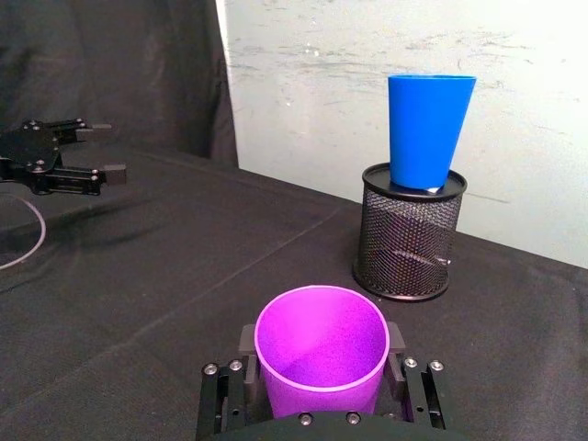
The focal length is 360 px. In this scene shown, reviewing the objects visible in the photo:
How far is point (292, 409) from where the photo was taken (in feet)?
0.45

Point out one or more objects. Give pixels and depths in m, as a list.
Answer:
- purple cup (322, 347): 0.174 m

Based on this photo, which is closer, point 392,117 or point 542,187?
point 392,117

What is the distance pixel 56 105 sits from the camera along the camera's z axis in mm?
750

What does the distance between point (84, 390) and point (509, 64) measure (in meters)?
0.68

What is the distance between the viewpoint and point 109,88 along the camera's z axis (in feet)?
2.63

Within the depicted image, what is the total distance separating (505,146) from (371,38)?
1.054ft

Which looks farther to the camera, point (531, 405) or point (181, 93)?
point (181, 93)

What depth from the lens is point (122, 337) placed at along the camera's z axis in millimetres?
272

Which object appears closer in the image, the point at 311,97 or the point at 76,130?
the point at 76,130

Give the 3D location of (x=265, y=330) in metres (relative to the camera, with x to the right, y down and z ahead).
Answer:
(-0.012, 0.047, 0.156)

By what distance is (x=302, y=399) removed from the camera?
12.9 cm

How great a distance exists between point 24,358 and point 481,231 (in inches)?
27.55

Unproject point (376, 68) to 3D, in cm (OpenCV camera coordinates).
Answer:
(16.3, -30.1, 70.9)

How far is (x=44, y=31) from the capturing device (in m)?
0.70

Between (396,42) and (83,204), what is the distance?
0.60 m

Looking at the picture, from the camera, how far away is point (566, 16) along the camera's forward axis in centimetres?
49.9

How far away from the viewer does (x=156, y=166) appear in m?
0.67
